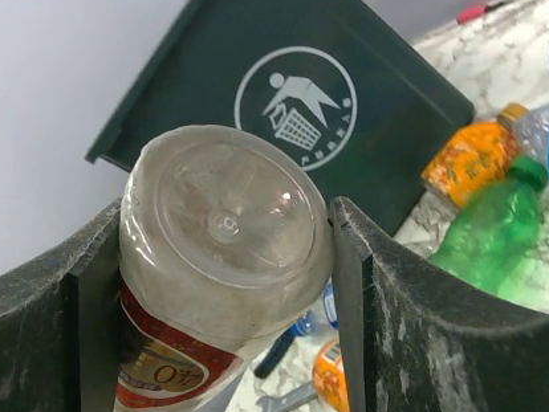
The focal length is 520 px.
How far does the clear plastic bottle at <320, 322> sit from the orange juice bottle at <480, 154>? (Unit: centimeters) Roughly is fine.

26cm

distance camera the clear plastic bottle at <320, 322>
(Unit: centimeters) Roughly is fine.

The clear plastic bottle at <320, 322> sits about 59cm away.

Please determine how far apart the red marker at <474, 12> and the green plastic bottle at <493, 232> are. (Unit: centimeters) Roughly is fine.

I get 45cm.

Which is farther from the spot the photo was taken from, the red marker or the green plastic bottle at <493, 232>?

That's the red marker.

